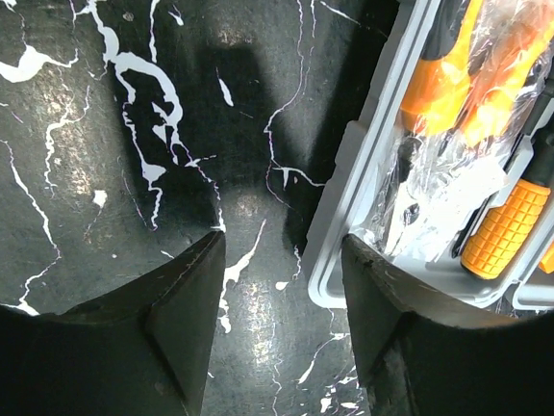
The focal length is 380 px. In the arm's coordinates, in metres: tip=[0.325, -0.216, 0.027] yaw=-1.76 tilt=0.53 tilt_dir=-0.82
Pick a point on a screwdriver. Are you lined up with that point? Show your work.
Screwdriver: pixel (501, 234)
Where the gripper would land: (269, 223)
Error right in the image: about 0.107 m
Error up in the image: about -0.011 m
Image right, in the arm's axes = (cos(yaw), sin(yaw)) = (cos(-1.76), sin(-1.76)) = (-0.188, -0.982)
Image up, in the arm's axes = (-sin(yaw), cos(yaw)) = (0.982, -0.188)
Move = error right * image right + error up * image up = 0.107 * (-0.188, -0.982) + (-0.011) * (0.982, -0.188) = (-0.031, -0.103) m
Goal = tip + move = (0.325, -0.216) + (-0.031, -0.103) = (0.294, -0.319) m
Distance to move = sqrt((-0.031)^2 + (-0.103)^2) = 0.108 m
Lined up (within 0.02 m)? 0.108 >= 0.02, so no
